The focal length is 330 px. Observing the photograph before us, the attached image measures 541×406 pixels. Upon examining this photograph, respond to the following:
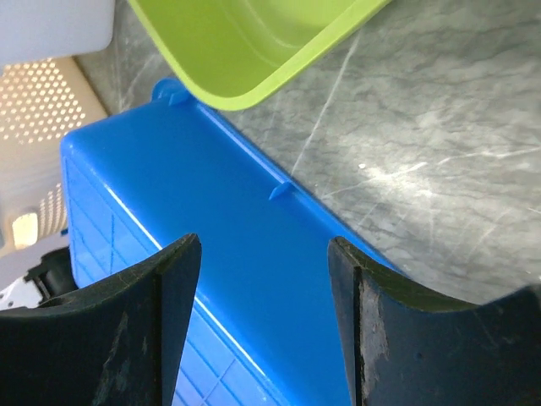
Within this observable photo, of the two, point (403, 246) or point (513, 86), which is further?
point (403, 246)

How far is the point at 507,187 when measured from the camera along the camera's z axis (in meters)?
0.196

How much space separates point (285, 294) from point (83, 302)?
183 millimetres

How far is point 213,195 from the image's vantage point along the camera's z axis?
27.9cm

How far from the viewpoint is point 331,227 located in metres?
0.285

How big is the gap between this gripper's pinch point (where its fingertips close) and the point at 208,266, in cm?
10.4

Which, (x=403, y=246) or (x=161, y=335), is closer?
(x=161, y=335)

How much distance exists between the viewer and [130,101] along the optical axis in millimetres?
430

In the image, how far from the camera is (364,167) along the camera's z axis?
0.252 m

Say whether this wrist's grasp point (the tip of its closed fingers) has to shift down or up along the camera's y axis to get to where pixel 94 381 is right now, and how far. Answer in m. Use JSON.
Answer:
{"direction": "down", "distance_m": 0.019}

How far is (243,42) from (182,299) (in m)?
0.212

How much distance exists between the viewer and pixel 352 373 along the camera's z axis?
11.2 cm

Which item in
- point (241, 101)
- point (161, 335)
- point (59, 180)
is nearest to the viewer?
point (161, 335)

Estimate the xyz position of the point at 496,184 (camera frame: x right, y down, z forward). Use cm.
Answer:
(13.3, -1.0, 19.9)

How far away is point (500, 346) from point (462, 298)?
22.6 centimetres

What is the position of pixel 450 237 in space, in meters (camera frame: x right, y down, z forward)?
(0.121, 0.025, 0.229)

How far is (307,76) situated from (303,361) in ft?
0.667

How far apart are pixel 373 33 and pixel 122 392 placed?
0.743 ft

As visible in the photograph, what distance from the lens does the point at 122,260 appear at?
0.296m

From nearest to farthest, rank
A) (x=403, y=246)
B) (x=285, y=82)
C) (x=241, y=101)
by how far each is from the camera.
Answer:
1. (x=285, y=82)
2. (x=241, y=101)
3. (x=403, y=246)

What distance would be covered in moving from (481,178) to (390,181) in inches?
2.31

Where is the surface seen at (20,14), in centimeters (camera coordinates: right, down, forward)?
(-22.8, -16.5, 29.3)

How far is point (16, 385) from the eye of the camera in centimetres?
4.6

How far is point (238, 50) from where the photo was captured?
25.2 cm

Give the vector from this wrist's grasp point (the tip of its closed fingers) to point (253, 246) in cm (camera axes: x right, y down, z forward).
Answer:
(-1.5, 1.9, 11.0)

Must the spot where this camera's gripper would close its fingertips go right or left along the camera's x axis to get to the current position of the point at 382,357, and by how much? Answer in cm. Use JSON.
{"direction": "right", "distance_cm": 2.9}

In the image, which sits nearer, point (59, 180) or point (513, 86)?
point (513, 86)
